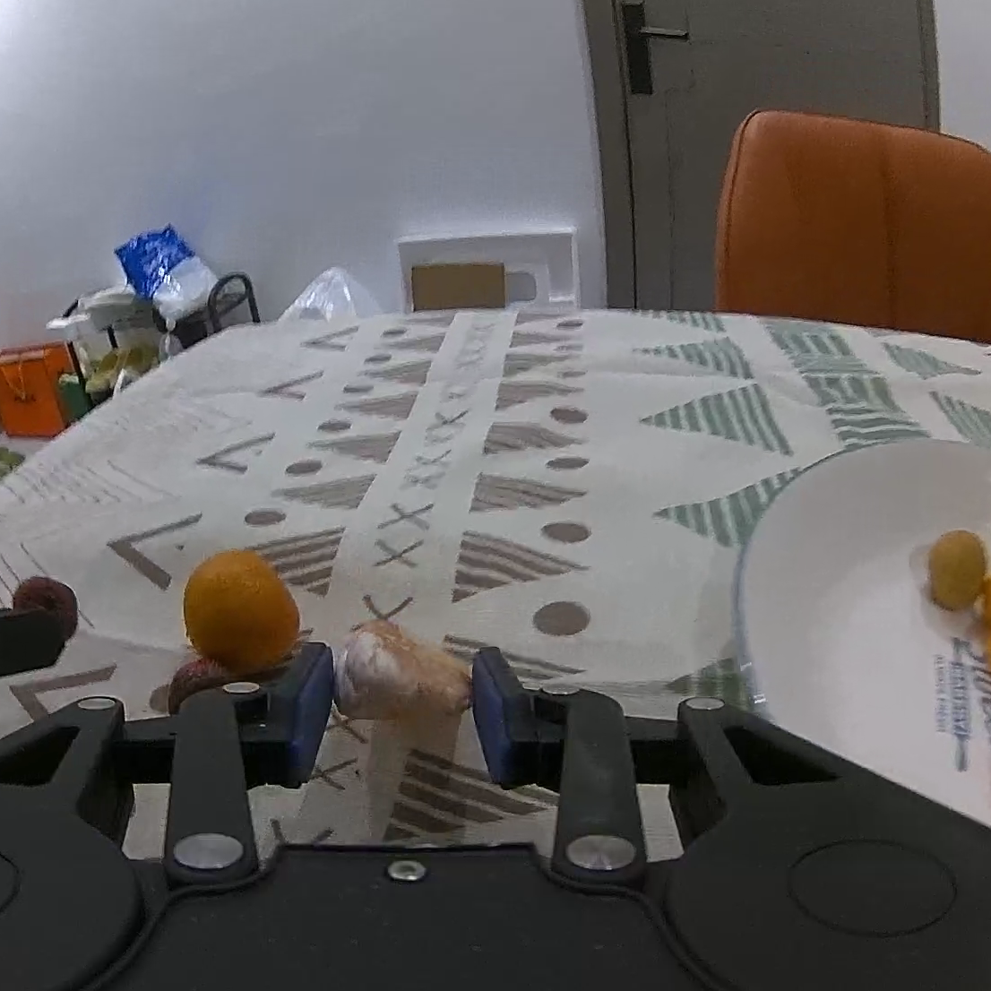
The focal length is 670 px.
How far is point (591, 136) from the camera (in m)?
1.37
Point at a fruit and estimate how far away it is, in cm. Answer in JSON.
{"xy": [958, 556], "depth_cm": 17.0}
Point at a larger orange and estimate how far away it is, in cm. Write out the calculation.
Location: (241, 613)
Opposite edges: (203, 562), (272, 665)
Apparent size = sqrt((272 - 203)**2 + (665 - 562)**2) = 124 px
Actual size ~ 4.1 cm
Depth = focal length * actual size / apparent size = 670 * 4.1 / 124 = 22.2 cm
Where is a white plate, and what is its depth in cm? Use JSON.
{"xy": [848, 653], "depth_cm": 17.2}
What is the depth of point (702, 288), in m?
1.47
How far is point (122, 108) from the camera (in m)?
1.62
